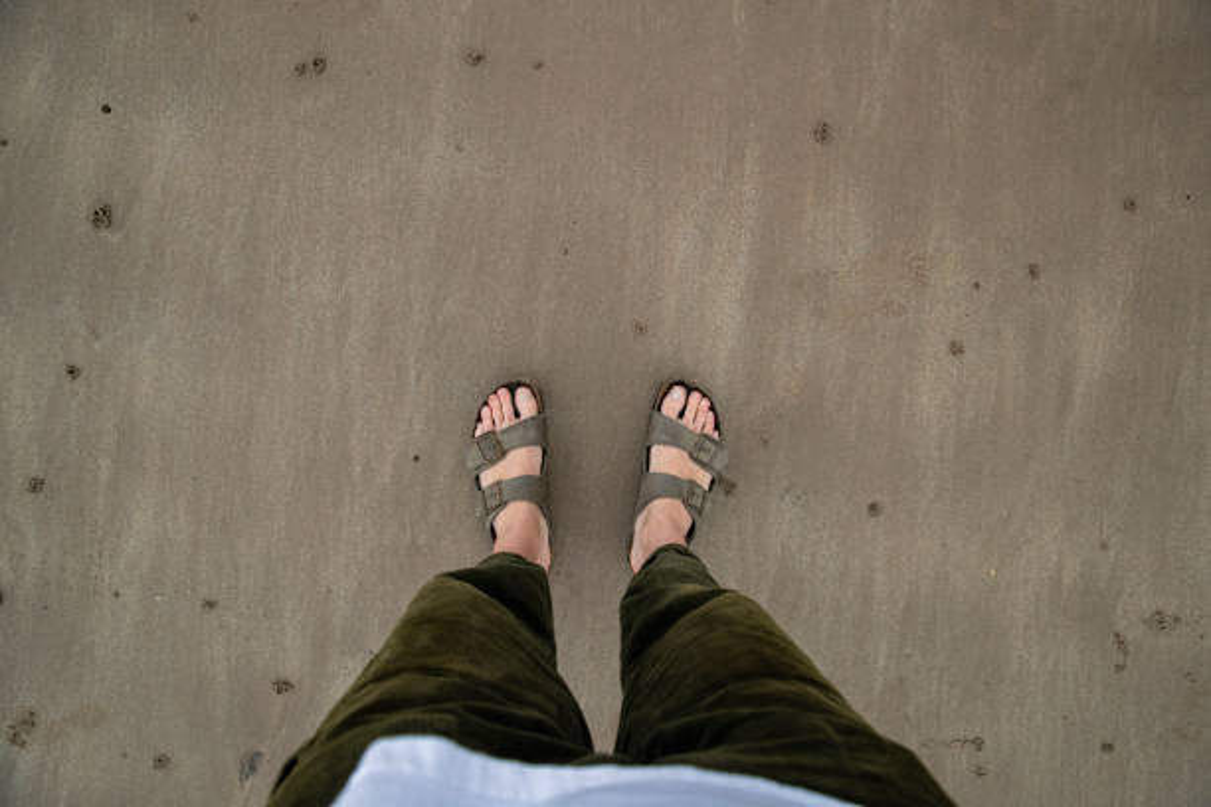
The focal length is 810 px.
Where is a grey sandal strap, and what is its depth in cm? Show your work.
Location: (687, 442)
Endpoints: (650, 420), (727, 465)
Size in the image = √((727 - 650)² + (465 - 420)²) = 89 px
Actual size ≈ 12.4 cm
Depth = focal length × actual size / size in the image = 810 × 12.4 / 89 = 112.9 cm
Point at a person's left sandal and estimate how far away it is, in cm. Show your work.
Location: (497, 451)
Endpoints: (493, 540), (521, 380)
Size in the image = √((521 - 493)² + (540 - 380)²) = 162 px
Actual size ≈ 22.6 cm
Depth = focal length × actual size / size in the image = 810 × 22.6 / 162 = 113.0 cm
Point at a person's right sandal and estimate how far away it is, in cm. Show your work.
Location: (693, 449)
Endpoints: (685, 540), (689, 382)
Size in the image = √((689 - 685)² + (540 - 382)²) = 158 px
Actual size ≈ 22.0 cm
Depth = focal length × actual size / size in the image = 810 × 22.0 / 158 = 112.8 cm
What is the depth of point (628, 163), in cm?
114.1
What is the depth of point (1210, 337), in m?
1.161
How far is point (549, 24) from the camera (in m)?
1.138
